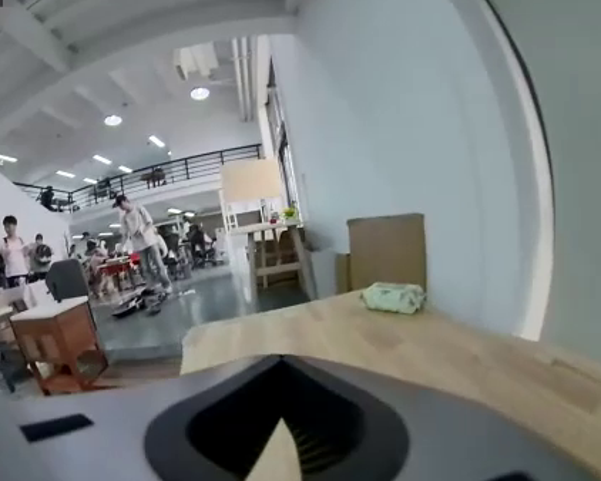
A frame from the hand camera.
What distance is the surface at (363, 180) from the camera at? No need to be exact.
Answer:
approximately 104 cm
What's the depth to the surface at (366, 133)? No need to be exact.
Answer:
approximately 92 cm
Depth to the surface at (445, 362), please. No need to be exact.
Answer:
approximately 33 cm
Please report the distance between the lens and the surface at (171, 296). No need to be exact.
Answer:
approximately 263 cm
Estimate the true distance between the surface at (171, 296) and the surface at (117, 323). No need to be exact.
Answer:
approximately 87 cm
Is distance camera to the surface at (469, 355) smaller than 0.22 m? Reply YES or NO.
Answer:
NO
